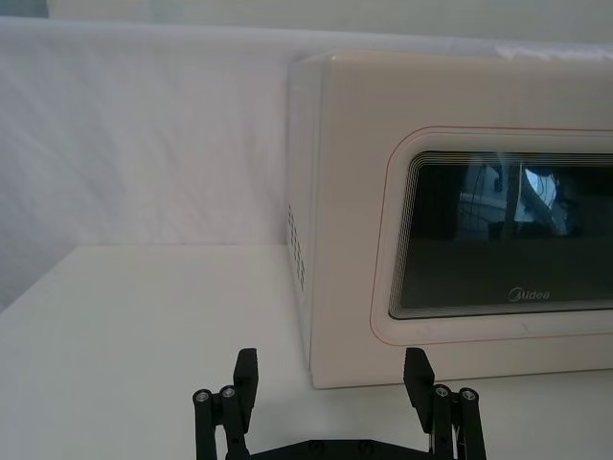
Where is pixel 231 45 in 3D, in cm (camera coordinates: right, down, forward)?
(-9.7, -22.9, 46.8)

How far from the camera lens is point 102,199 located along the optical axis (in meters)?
0.533

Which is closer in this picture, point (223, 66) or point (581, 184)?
point (581, 184)

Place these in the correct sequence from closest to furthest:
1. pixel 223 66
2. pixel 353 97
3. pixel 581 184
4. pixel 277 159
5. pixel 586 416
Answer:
pixel 353 97 < pixel 581 184 < pixel 586 416 < pixel 223 66 < pixel 277 159

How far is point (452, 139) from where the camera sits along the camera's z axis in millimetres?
226

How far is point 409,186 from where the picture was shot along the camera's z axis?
23.6 cm

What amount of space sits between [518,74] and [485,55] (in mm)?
342

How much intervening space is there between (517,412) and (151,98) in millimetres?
515

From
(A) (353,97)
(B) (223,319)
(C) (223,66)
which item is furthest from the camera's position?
(C) (223,66)

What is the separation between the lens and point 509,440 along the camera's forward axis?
0.870 ft

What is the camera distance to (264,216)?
57.2 cm

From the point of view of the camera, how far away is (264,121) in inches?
20.13

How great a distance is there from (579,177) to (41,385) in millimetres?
440

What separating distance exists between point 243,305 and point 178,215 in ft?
0.656

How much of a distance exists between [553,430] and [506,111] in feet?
0.758

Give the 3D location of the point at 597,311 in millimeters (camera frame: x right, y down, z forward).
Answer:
(233, 67, 306)

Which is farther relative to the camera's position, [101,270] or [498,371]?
[101,270]

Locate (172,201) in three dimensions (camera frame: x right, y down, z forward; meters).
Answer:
(-0.197, -0.041, 0.547)

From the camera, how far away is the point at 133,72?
470 mm

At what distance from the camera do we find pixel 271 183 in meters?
0.551

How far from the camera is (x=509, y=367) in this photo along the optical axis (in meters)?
0.311

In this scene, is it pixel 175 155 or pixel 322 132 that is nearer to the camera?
pixel 322 132

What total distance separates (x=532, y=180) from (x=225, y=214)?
415mm
